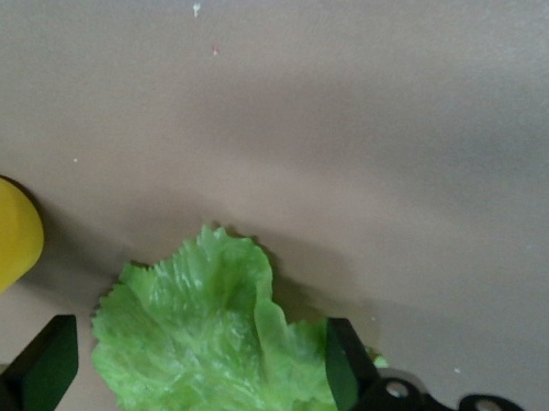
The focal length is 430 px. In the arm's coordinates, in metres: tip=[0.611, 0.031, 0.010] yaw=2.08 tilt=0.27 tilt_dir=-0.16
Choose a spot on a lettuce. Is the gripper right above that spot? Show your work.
Lettuce: pixel (209, 346)
Going straight down, the gripper lands at: (205, 327)
Error right in the image: about 0.003 m
Error up in the image: about -0.003 m
Image right, in the arm's axes = (cos(yaw), sin(yaw)) = (cos(2.08), sin(2.08)) = (-0.487, 0.873)
Image up, in the arm's axes = (-sin(yaw), cos(yaw)) = (-0.873, -0.487)
Move = error right * image right + error up * image up = 0.003 * (-0.487, 0.873) + (-0.003) * (-0.873, -0.487) = (0.001, 0.004) m
Target = tip + move = (0.611, 0.031) + (0.001, 0.004) = (0.612, 0.035) m
Length of the move = sqrt(0.001^2 + 0.004^2) = 0.004 m
Lined up (within 0.02 m)? 0.004 < 0.02, so yes
